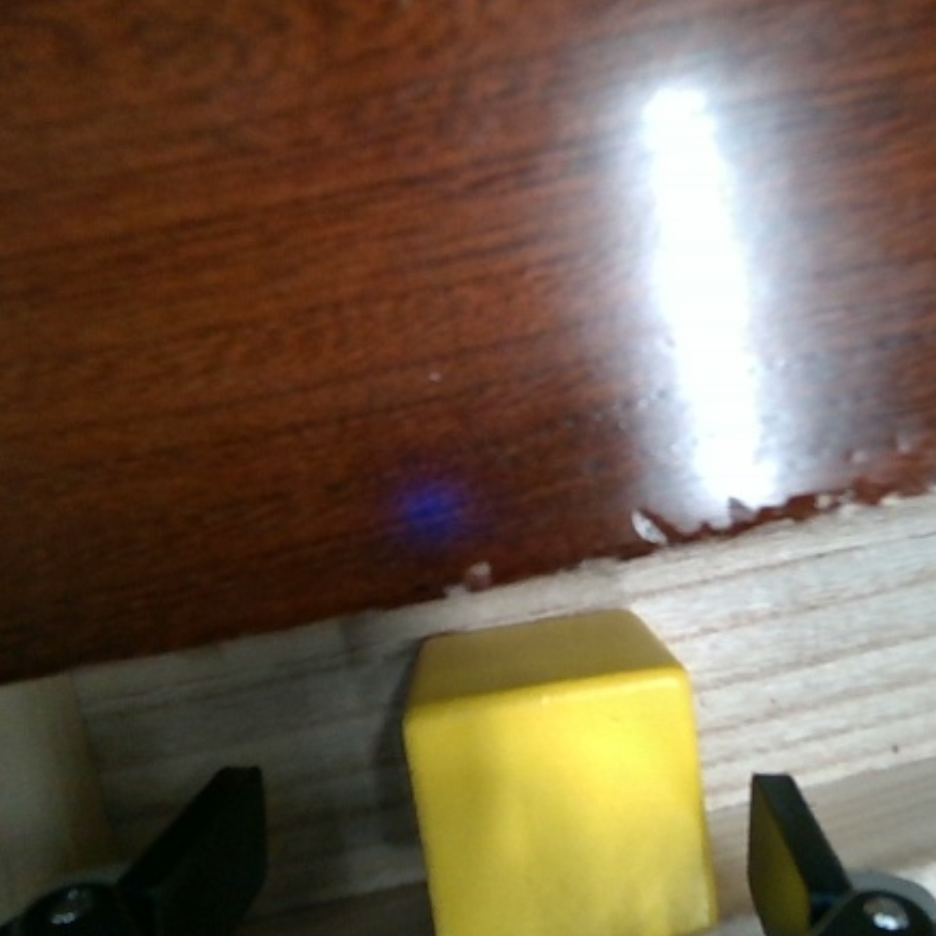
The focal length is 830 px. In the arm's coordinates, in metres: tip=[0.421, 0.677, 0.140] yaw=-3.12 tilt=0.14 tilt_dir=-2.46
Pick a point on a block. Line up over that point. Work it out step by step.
Block: at (558, 785)
Where the gripper would land: (515, 793)
Gap right in the picture ≈ 0.006 m
Gap up in the picture ≈ 0.011 m
Picture right, in the arm's axes = (cos(yaw), sin(yaw)) = (cos(-3.12), sin(-3.12)) = (-1.000, -0.022)
Picture up, in the arm's axes = (-sin(yaw), cos(yaw)) = (0.022, -1.000)
Move = gap right · picture right + gap up · picture up = 0.006 · (-1.000, -0.022) + 0.011 · (0.022, -1.000) = (-0.006, -0.011) m
Target = tip + move = (0.421, 0.677) + (-0.006, -0.011) = (0.415, 0.666) m
Distance to move = √((-0.006)² + (-0.011)²) = 0.013 m
Already lined up (within 0.02 m)? 0.013 < 0.02, so yes
